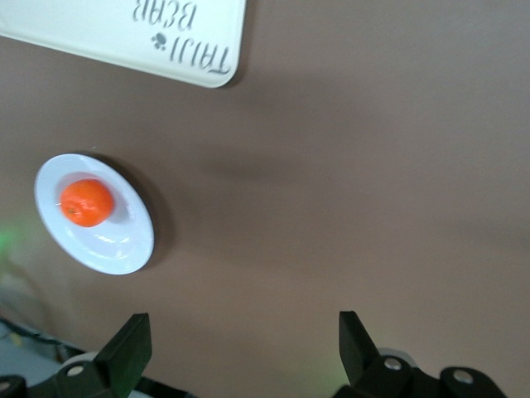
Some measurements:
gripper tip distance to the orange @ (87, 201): 41.5 centimetres
